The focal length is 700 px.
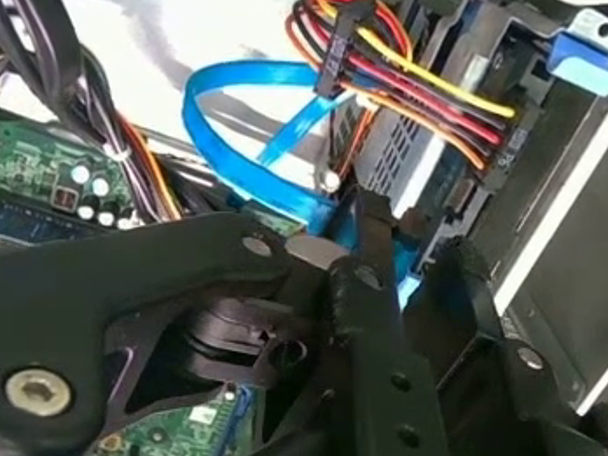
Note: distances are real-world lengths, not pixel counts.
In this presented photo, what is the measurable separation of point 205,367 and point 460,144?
3.97 inches

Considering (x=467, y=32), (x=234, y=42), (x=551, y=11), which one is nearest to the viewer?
(x=551, y=11)

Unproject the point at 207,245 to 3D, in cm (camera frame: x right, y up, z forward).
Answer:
(-1.5, -0.3, 10.7)

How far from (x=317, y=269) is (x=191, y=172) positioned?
0.175 meters

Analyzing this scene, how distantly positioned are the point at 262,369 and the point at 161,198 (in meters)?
0.173

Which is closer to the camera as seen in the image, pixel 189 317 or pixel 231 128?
pixel 189 317

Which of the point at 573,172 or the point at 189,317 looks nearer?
the point at 189,317

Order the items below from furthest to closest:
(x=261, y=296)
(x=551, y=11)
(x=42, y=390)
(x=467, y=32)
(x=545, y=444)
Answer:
(x=467, y=32), (x=551, y=11), (x=261, y=296), (x=545, y=444), (x=42, y=390)

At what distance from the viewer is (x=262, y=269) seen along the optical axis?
110mm

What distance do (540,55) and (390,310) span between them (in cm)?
9.6

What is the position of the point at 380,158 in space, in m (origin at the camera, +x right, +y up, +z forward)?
(0.026, 0.024, 0.238)

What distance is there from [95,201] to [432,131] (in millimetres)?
189

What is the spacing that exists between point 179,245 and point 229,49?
0.769 ft

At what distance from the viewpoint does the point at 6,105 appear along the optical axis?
1.051ft

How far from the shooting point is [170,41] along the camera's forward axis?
320 millimetres

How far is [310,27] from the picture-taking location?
187 millimetres

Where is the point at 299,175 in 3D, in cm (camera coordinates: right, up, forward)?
(-0.2, 2.5, 33.8)

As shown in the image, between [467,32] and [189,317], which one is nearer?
[189,317]

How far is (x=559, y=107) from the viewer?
7.08 inches

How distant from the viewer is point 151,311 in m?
0.091

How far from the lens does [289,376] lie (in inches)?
4.39

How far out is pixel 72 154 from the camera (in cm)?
32.4

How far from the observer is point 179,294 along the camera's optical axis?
95mm
